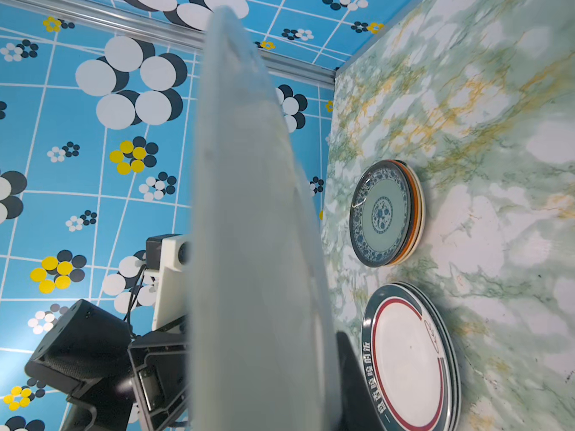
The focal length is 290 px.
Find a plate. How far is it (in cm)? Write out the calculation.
Pixel: (380, 220)
Endpoints: (381, 161), (381, 265)
Size in pixels = 265 - 161 = 104 px
Real size ≈ 14.2 cm
Distance from the camera = focal length * real size / size in pixels = 290 * 14.2 / 104 = 39.6 cm
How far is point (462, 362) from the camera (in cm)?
30.5
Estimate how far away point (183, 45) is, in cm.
68.9
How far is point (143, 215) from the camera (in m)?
0.67
